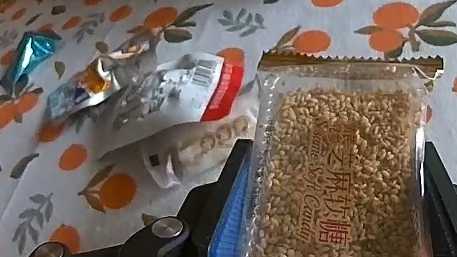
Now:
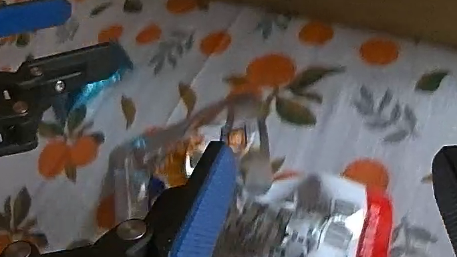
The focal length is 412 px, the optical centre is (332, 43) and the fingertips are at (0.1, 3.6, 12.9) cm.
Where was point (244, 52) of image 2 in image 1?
[141, 13]
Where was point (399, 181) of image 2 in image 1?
[251, 55]
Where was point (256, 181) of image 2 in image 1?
[146, 67]
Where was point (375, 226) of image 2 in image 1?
[229, 74]
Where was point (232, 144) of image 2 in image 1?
[129, 51]
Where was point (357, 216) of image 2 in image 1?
[215, 68]
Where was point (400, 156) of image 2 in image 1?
[252, 41]
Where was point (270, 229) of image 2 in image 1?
[153, 81]
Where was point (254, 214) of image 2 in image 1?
[143, 78]
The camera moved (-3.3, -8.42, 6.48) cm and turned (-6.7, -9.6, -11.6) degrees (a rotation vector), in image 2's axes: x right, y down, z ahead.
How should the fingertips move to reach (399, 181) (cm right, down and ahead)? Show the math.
Match in image 1: (251, 55)
Lens distortion: small
Corrected for the turn = (251, 55) rotated by (6.7, 9.6, 11.6) degrees = (325, -2)
Disparity in y = -2 - 181 = -183 px
Pixels from centre = -2 - 43 = -45 px
Depth = (focal length × move down - pixels from centre × move ahead) / disparity = (412 × (-8.42) - (-45) × 6.48) / (-183) = (-3469.04 - (-291.6)) / (-183) = -3177.44 / (-183) = 17.4 cm
Right of the camera ≈ 3.0 cm
Down from the camera ≈ 6.1 cm
Offset = (right, down, depth) - fingertips = (3.0, 6.1, 17.4) - (0.1, 3.6, 12.9) = (2.9, 2.5, 4.5) cm
Would the fingertips close on that exact spot? no
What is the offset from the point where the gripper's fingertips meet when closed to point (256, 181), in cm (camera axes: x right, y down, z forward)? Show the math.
Match in image 1: (146, 67)
Lens distortion: large, but it has little effect on this depth
Corrected for the turn = (146, 67) rotated by (6.7, 9.6, 11.6) degrees = (227, -10)
Disparity in y = -10 - 181 = -191 px
Pixels from centre = -10 - 43 = -53 px
Depth = (focal length × move down - pixels from centre × move ahead) / disparity = (412 × (-8.42) - (-53) × 6.48) / (-191) = (-3469.04 - (-343.44)) / (-191) = -3125.6 / (-191) = 16.4 cm
Right of the camera ≈ -3.2 cm
Down from the camera ≈ 5.8 cm
Offset = (right, down, depth) - fingertips = (-3.2, 5.8, 16.4) - (0.1, 3.6, 12.9) = (-3.3, 2.2, 3.5) cm
Would the fingertips close on that exact spot? no
